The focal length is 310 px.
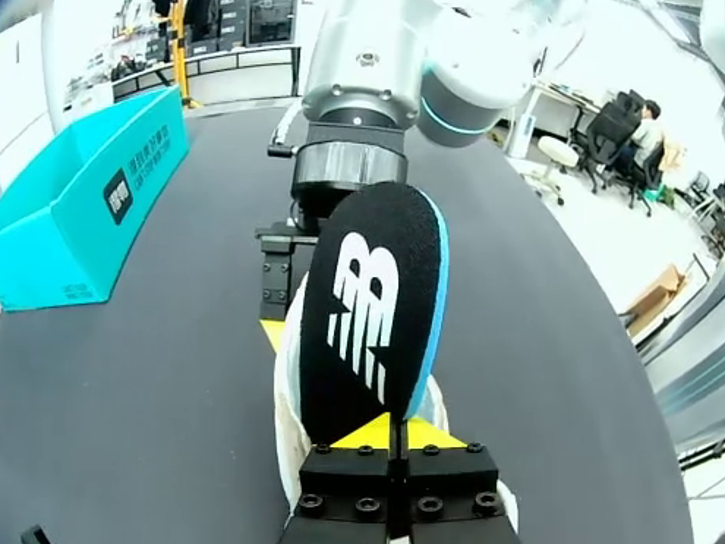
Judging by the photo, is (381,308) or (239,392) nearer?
(381,308)

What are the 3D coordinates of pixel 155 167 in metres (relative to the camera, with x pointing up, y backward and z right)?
(0.166, -0.386, -0.326)

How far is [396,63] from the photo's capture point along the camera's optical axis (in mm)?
193

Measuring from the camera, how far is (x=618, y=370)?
10.48 inches

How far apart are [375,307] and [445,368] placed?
0.182m

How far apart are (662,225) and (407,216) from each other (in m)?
4.293

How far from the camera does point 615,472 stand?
182 mm

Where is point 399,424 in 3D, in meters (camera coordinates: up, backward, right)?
(-0.055, -0.101, 0.012)

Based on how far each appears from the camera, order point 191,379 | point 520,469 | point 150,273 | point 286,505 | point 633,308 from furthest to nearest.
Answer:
point 633,308 > point 150,273 > point 191,379 > point 520,469 > point 286,505

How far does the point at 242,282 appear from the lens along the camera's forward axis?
312 mm

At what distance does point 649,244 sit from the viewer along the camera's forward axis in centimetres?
198.8

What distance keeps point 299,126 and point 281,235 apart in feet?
1.490

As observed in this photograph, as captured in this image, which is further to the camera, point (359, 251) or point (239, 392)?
point (239, 392)

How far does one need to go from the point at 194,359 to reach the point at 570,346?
15.53 inches

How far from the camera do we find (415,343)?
100 mm

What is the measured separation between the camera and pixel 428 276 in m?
0.100

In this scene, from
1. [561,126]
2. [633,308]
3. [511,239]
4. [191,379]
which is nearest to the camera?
[191,379]

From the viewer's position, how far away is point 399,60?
0.193 meters

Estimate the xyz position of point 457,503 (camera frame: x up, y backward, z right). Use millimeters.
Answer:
(-59, -60, 23)

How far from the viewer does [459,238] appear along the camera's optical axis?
38.8 cm

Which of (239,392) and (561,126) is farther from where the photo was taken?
(561,126)

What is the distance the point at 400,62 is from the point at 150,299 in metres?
0.331

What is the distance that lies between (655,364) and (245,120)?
1105 millimetres
